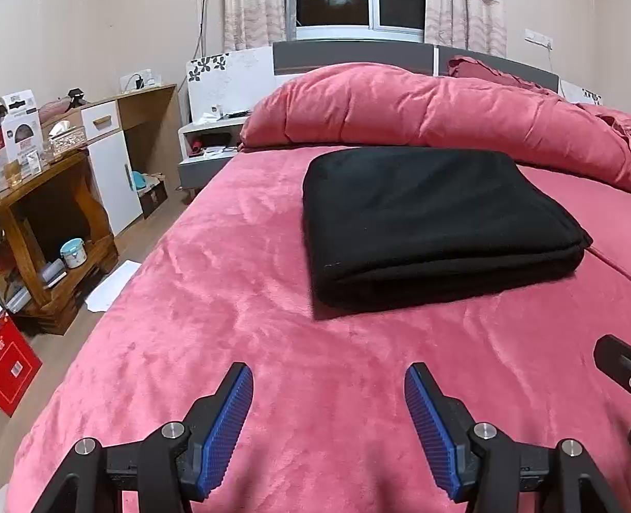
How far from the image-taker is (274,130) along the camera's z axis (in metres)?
0.720

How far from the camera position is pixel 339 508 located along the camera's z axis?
132 mm

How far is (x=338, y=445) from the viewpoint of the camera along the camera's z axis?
16.7cm

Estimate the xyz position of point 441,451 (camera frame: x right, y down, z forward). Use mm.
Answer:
(33, 51, 67)

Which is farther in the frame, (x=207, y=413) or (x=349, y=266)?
(x=349, y=266)

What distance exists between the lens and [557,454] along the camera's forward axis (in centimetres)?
5.3

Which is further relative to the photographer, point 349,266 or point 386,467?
point 349,266

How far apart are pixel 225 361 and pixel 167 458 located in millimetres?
174

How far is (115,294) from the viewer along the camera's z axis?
108.5 centimetres

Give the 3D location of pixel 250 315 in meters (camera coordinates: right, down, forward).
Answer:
(-0.057, 0.051, 0.270)

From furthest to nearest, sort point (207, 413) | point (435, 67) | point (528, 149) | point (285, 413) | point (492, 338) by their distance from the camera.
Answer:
1. point (435, 67)
2. point (528, 149)
3. point (492, 338)
4. point (285, 413)
5. point (207, 413)

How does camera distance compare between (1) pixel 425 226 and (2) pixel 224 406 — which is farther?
(1) pixel 425 226

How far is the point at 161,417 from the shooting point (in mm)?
183

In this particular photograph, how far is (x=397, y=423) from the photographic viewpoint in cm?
17.7

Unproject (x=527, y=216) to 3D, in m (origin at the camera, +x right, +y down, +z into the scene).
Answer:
(0.218, -0.046, 0.273)

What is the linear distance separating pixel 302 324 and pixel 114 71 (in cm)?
245.6

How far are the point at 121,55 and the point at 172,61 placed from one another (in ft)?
1.469

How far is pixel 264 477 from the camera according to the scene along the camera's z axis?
15.0 centimetres

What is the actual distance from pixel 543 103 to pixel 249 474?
3.216 feet

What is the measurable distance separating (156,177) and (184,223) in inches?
65.16

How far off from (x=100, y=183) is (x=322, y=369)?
57.19 inches

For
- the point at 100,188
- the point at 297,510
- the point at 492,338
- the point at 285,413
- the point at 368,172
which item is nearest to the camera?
the point at 297,510

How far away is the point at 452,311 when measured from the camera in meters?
0.262
